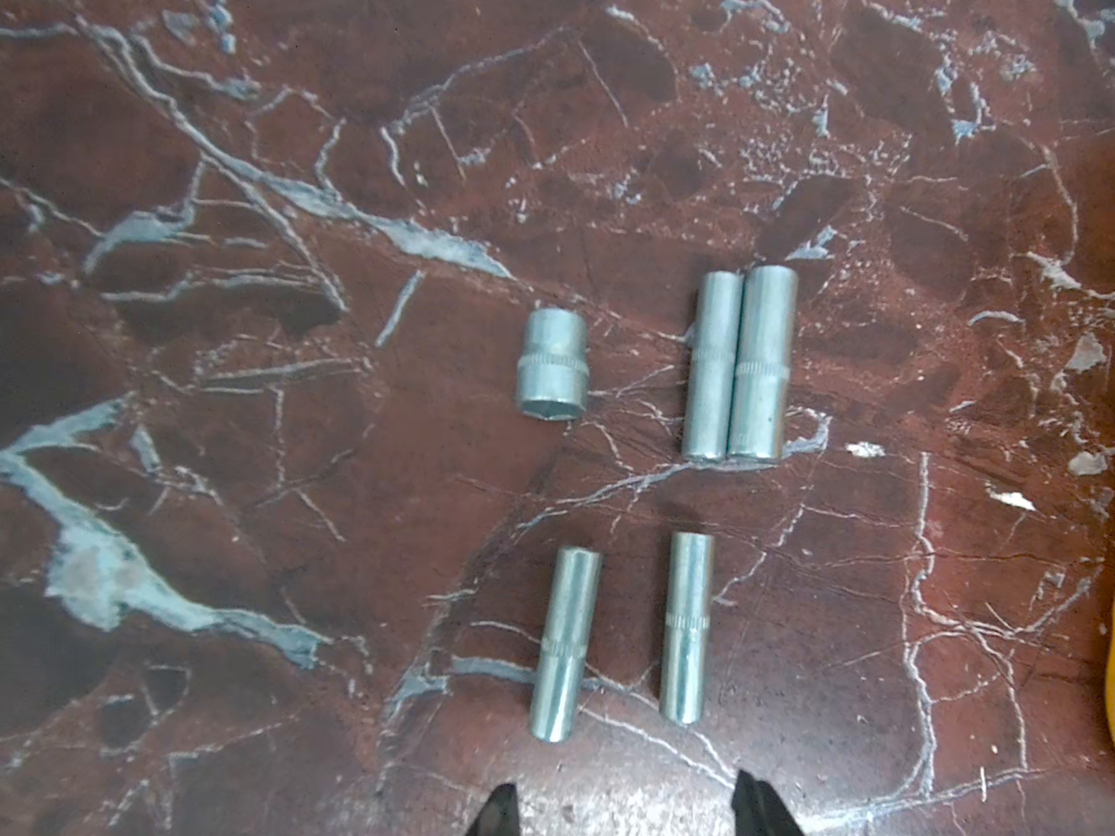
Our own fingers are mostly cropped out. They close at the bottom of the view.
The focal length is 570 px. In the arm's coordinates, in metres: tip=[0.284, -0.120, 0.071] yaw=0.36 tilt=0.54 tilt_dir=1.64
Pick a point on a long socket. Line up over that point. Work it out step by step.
Long socket: at (578, 563)
Going straight down, the gripper lands at: (593, 695)
Gap right in the picture ≈ -0.005 m
Gap up in the picture ≈ 0.034 m
Picture right, in the arm's axes = (cos(yaw), sin(yaw)) = (cos(0.36), sin(0.36)) = (0.936, 0.352)
Picture up, in the arm's axes = (-sin(yaw), cos(yaw)) = (-0.352, 0.936)
Move = gap right × picture right + gap up × picture up = -0.005 × (0.936, 0.352) + 0.034 × (-0.352, 0.936) = (-0.017, 0.030) m
New position = tip + move = (0.284, -0.120) + (-0.017, 0.030) = (0.267, -0.090) m
Distance to move = √((-0.017)² + 0.030²) = 0.034 m
Lined up to begin with (within 0.02 m)? 0.034 ≥ 0.02, so no
